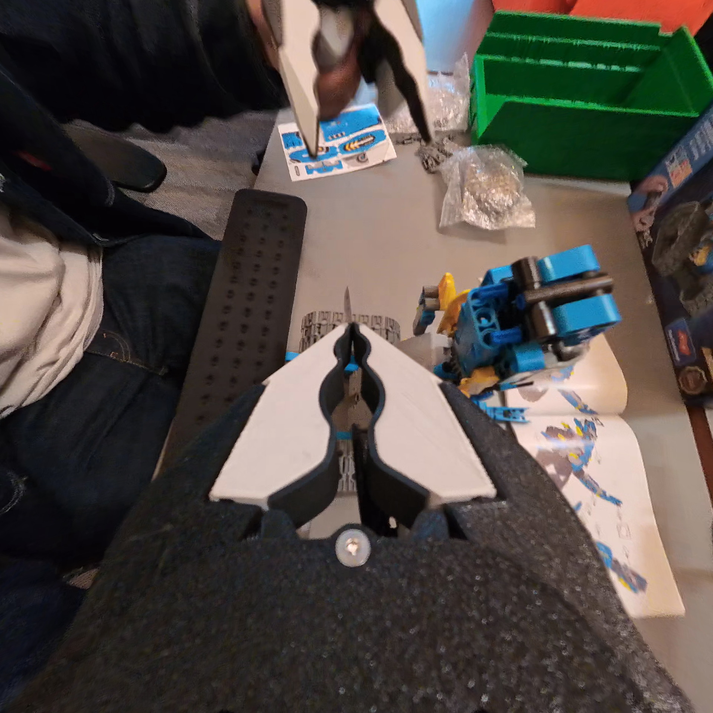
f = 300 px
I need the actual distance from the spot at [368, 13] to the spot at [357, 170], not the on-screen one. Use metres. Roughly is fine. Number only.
0.25
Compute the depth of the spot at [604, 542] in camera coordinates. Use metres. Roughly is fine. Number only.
0.30
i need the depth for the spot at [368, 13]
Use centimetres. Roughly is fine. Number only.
22
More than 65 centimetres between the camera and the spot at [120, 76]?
Nope.
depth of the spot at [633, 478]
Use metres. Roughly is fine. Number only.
0.31
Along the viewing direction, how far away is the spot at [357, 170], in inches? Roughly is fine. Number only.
19
